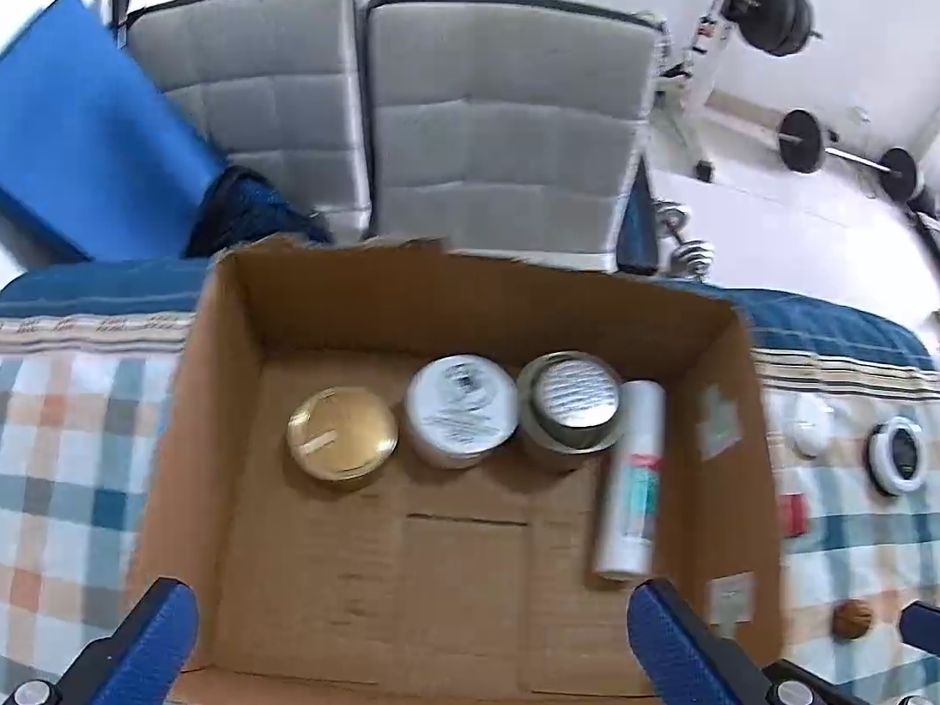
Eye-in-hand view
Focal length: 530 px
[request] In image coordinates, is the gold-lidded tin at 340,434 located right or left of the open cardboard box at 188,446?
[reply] right
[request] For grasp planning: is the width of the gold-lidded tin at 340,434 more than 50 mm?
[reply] Yes
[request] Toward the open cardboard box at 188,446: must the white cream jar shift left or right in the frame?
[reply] left
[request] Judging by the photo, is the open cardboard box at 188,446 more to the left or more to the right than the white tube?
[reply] left
